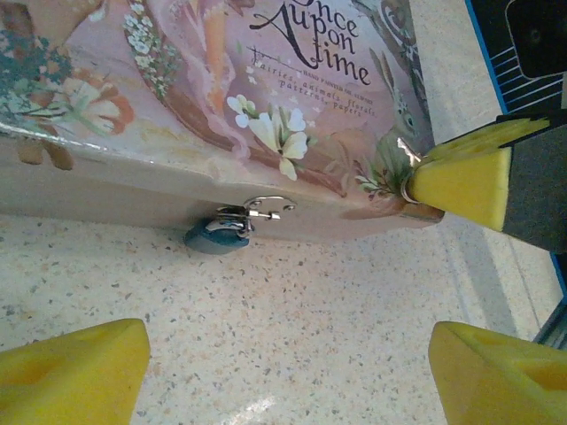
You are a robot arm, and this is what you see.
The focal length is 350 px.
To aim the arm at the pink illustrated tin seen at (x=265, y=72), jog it one centimetre to the left and six centimetres up.
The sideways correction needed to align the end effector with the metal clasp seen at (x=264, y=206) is one centimetre to the left.
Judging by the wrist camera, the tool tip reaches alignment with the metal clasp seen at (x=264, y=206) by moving up.
